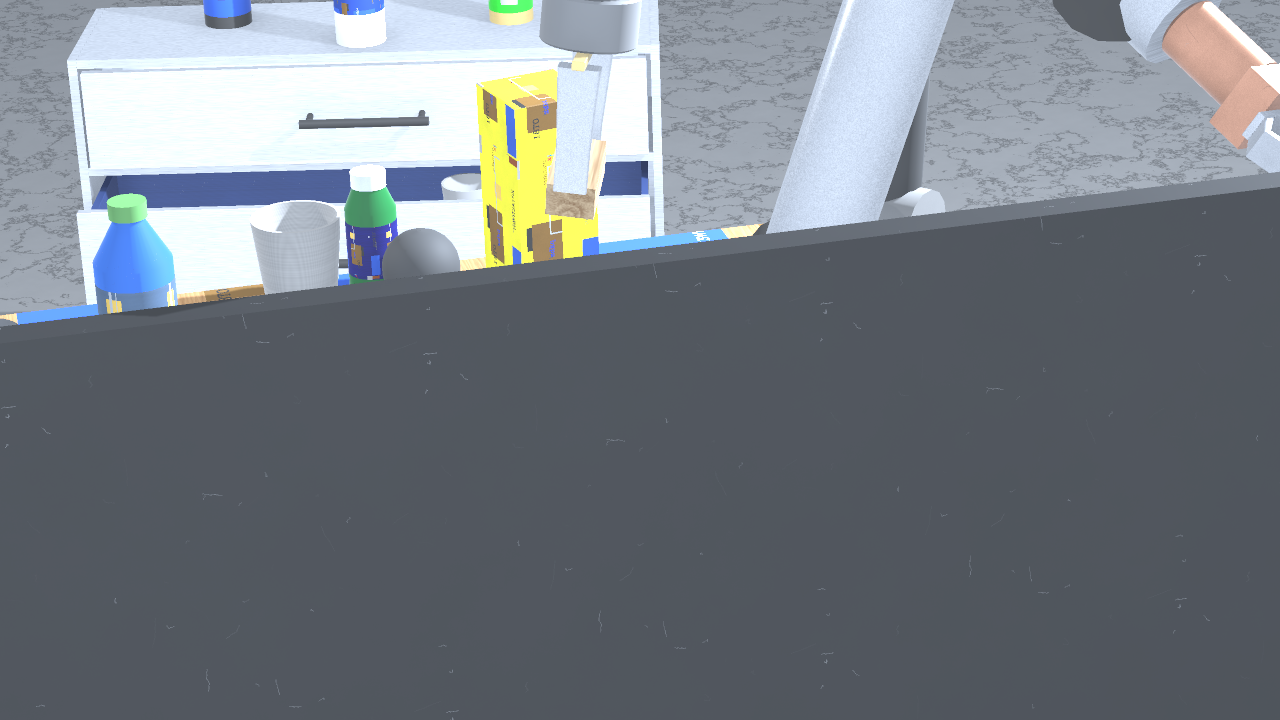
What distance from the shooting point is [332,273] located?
91.67 inches

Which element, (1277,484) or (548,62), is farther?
(548,62)

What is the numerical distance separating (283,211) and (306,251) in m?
0.069

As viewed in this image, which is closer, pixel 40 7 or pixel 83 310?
pixel 83 310

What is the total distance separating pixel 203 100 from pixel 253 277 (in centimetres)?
22.1

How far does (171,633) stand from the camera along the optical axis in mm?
1400

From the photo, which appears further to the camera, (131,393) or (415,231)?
(415,231)

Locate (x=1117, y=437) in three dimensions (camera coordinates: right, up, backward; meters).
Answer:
(0.248, -0.040, -1.491)

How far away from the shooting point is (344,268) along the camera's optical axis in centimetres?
338.7

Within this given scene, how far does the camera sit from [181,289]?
3398 mm

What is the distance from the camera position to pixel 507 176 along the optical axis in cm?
227.7

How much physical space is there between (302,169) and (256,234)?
1.167m

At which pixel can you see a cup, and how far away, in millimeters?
(297, 245), 2296 millimeters

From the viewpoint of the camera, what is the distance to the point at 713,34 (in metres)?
5.669

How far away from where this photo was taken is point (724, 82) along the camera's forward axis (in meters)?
5.399

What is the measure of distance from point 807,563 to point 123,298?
0.887m

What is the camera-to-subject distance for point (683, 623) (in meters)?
1.471

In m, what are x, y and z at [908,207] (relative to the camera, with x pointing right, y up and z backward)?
(0.207, 0.117, -2.210)
